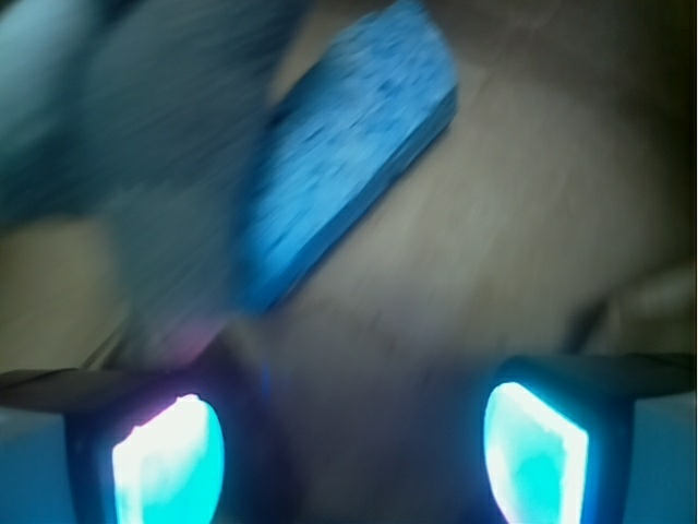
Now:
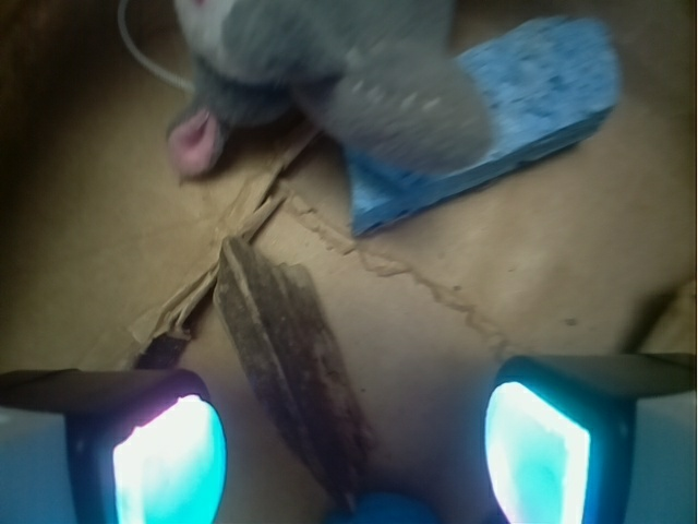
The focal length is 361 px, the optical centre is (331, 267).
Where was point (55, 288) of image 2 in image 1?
out of view
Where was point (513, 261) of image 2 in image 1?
[434, 283]
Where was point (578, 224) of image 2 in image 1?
[500, 237]
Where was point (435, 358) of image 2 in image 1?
[365, 389]
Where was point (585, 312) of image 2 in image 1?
[515, 328]
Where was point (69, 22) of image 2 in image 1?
out of view
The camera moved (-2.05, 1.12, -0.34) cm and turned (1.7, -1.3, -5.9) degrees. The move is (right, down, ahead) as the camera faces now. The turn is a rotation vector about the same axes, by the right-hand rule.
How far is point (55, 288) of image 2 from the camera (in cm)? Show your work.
Match in image 1: out of view, so can't triangulate
Estimated depth: about 10.2 cm
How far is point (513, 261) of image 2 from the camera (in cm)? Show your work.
Match in image 1: (434, 283)
Lens distortion: small
Without the rotation = (434, 283) rotated by (-1.7, 1.3, 5.9) degrees = (440, 305)
Shift in x = 440 - 513 = -73 px
Pixels from centre = 440 - 331 = 109 px
Depth = (focal length * move right - pixels from centre * move ahead) / shift = (361 * (-2.05) - 109 * (-0.34)) / (-73) = (-740.05 - (-37.06)) / (-73) = -702.99 / (-73) = 9.6 cm
